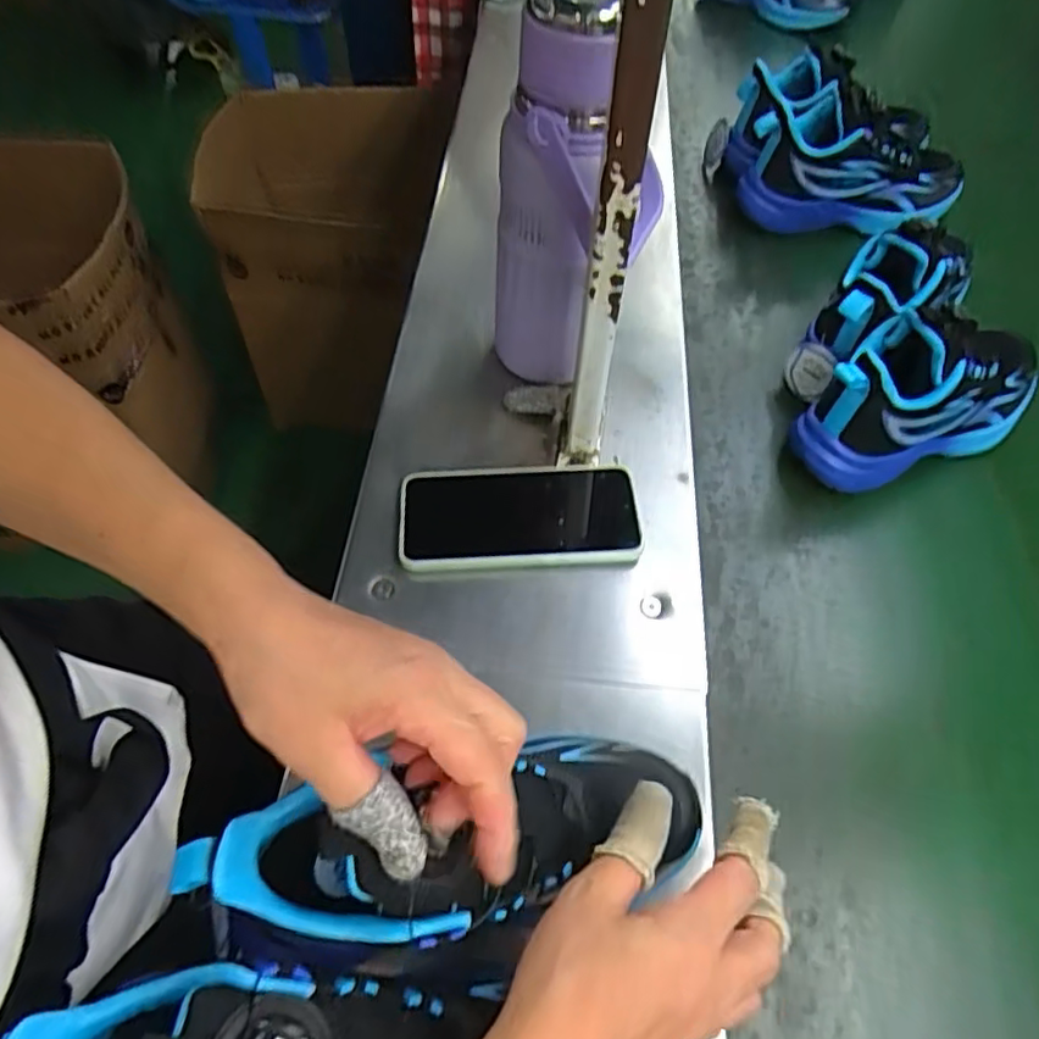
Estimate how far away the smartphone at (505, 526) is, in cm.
50.7
